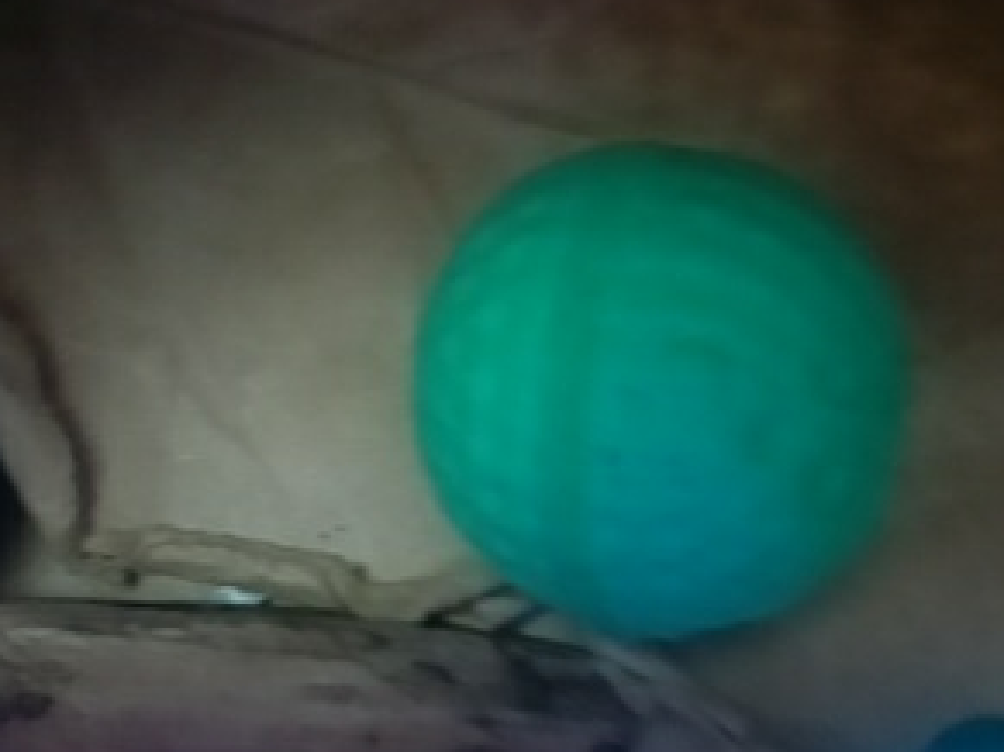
**Question:** Is the breadth of the green ball smaller than 2 inches?
**Answer:** yes

**Question:** what depth is the green ball at
[inches] Roughly is fine.
**Answer:** 3 inches

